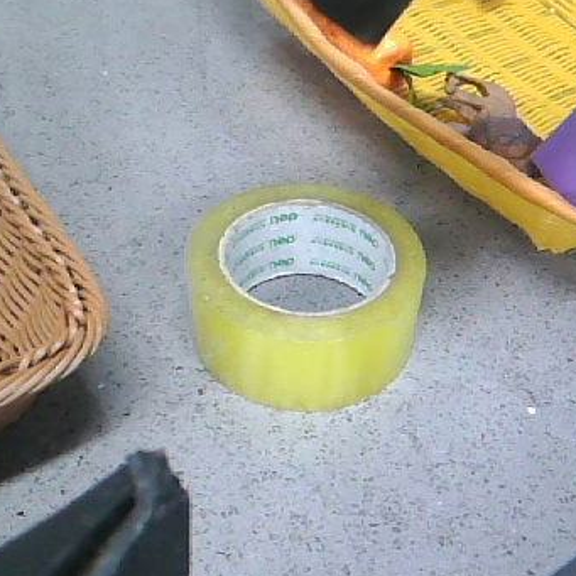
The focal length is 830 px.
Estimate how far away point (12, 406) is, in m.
0.33
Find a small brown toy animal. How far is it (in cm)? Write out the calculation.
Pixel: (494, 124)
Edges: (444, 87), (536, 144)
Size in pixels = sqrt((536 - 444)^2 + (144 - 87)^2) = 108 px
Physical size: about 6.8 cm
Distance from the camera = focal length * physical size / size in pixels = 830 * 6.8 / 108 = 52.3 cm
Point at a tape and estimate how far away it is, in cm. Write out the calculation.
Pixel: (298, 360)
Edges: (193, 297), (419, 297)
Size in pixels = 419 - 193 = 226 px
Physical size: about 9.9 cm
Distance from the camera = focal length * physical size / size in pixels = 830 * 9.9 / 226 = 36.4 cm
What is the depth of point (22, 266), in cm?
35.3
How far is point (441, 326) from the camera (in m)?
0.43
